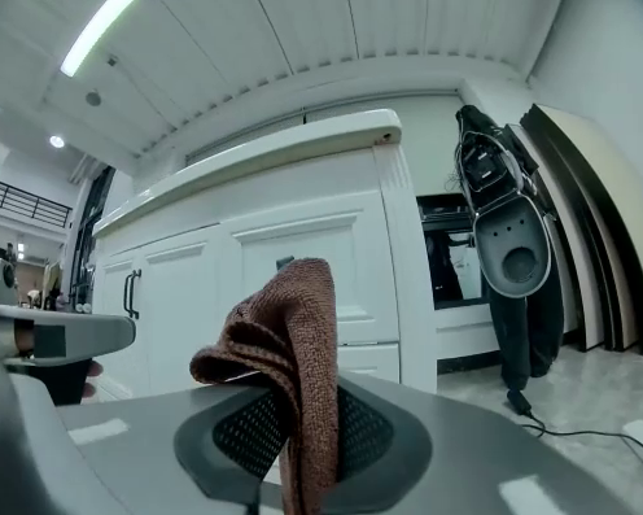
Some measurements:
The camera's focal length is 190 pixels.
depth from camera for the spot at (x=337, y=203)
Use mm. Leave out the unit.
297
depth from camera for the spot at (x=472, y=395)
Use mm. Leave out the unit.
732
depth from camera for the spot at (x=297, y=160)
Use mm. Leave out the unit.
343
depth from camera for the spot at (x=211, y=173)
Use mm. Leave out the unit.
349
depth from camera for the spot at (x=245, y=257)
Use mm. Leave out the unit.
321
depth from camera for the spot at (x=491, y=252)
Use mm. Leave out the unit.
753
